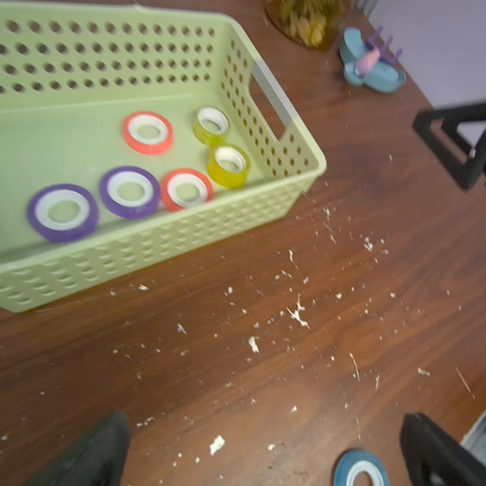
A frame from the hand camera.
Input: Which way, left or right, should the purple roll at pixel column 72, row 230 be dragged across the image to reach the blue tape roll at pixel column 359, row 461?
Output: right
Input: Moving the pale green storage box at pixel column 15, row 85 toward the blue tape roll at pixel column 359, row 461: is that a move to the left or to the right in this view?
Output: right
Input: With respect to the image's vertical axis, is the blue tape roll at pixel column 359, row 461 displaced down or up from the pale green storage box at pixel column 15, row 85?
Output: down
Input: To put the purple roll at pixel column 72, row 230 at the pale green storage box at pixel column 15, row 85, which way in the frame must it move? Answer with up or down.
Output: up
